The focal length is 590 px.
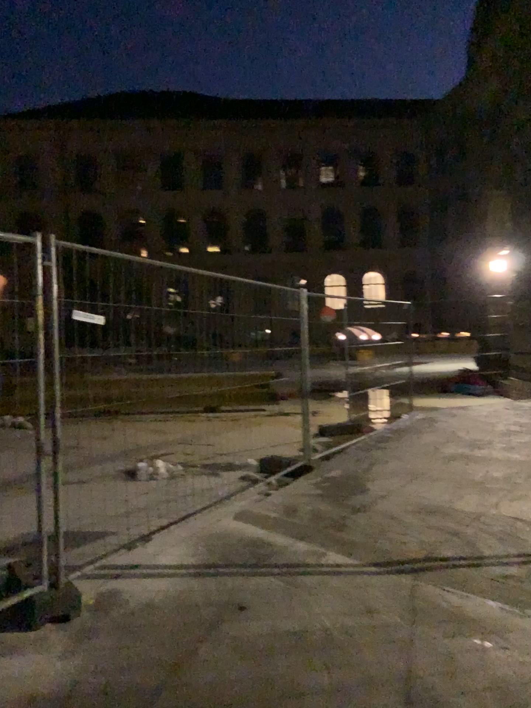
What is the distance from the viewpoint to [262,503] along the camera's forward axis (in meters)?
4.83

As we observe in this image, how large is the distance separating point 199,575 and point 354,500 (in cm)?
176

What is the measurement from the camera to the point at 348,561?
3736mm

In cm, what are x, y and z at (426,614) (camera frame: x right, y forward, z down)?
(83, 302, 137)

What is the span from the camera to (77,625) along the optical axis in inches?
115

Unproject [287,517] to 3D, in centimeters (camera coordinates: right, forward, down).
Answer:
(18, 457, 133)

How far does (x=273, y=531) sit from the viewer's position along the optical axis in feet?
14.1

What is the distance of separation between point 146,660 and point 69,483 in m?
1.00

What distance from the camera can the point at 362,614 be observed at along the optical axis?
3.03 metres

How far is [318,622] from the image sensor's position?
2.95 m

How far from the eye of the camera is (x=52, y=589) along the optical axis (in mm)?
2994

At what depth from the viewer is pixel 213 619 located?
300 centimetres

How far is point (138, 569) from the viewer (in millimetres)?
3590

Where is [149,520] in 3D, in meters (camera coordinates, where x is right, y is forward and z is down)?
(-0.74, 3.81, 1.12)
